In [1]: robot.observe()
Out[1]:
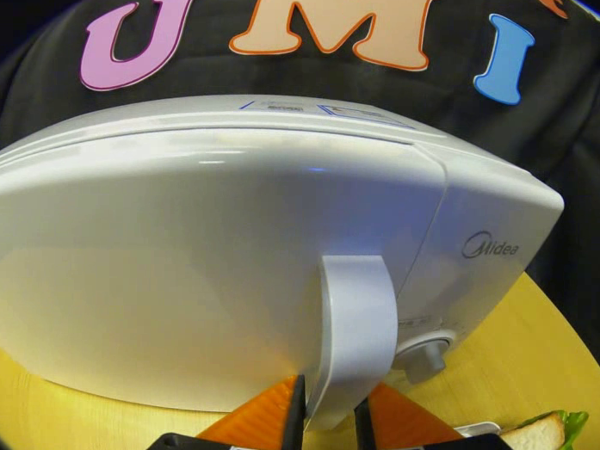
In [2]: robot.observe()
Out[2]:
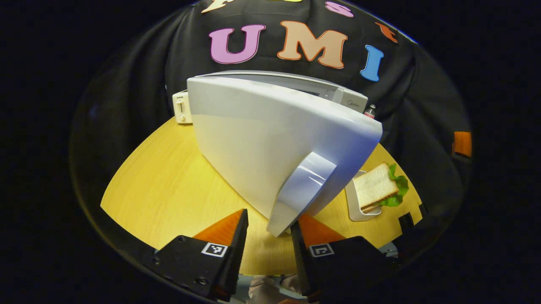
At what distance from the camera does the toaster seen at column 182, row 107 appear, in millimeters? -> approx. 467 millimetres
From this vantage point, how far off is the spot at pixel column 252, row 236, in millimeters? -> approx. 210 millimetres
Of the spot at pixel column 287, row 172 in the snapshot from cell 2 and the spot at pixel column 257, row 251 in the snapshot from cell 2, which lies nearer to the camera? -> the spot at pixel column 287, row 172 in the snapshot from cell 2
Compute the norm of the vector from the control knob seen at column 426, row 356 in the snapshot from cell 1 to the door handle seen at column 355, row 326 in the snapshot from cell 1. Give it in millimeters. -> approx. 77 millimetres
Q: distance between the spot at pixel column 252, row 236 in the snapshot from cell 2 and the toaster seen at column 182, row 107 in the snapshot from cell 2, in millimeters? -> approx. 598 millimetres
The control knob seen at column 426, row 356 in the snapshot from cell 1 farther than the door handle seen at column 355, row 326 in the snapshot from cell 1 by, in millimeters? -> approx. 43 millimetres
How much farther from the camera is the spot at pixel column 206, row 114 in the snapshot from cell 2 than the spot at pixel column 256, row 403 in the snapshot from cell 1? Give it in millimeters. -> 101 millimetres
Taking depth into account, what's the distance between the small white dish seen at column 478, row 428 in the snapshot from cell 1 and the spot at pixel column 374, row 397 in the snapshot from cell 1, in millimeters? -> approx. 164 millimetres
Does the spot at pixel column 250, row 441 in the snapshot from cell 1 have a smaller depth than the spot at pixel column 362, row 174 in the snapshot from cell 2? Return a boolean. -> true
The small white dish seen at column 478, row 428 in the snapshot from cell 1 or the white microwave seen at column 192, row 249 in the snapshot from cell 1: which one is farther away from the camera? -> the small white dish
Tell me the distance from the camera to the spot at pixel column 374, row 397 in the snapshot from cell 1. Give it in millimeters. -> approx. 98 millimetres
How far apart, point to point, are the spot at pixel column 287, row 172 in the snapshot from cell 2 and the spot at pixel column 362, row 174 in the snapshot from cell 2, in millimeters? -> approx. 304 millimetres
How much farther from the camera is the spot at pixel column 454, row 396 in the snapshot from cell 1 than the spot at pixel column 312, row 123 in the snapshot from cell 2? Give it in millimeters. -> 115 millimetres
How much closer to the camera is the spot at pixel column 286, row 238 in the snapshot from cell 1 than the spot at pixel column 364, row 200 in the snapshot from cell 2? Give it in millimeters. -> 164 millimetres
